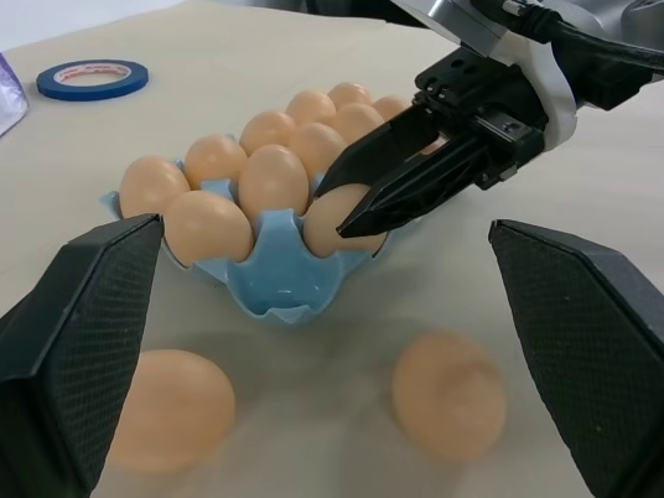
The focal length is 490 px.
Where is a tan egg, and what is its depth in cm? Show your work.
Location: (449, 392)
Opposite edges: (449, 333), (449, 460)
Apparent span = 460 − 333 = 127 px
Real span ≈ 4.1 cm
Depth = focal length × real span ÷ apparent span = 490 × 4.1 ÷ 127 = 15.8 cm
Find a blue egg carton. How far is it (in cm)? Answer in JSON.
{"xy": [284, 284], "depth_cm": 22.4}
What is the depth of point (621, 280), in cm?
6.9
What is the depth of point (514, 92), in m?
0.204
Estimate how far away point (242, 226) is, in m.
0.237
